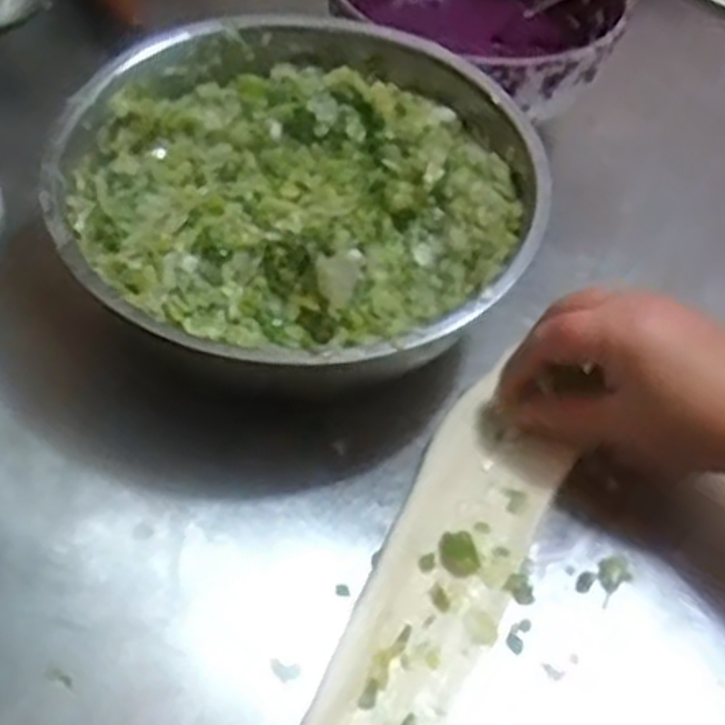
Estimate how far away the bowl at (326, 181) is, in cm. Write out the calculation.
Endpoints: (38, 203), (550, 203)
Real size ≈ 25.9 cm
Size in the image = 550 − 38 = 512 px
Focal length ≈ 1060 px
Depth = focal length × real size / size in the image = 1060 × 25.9 / 512 = 53.6 cm
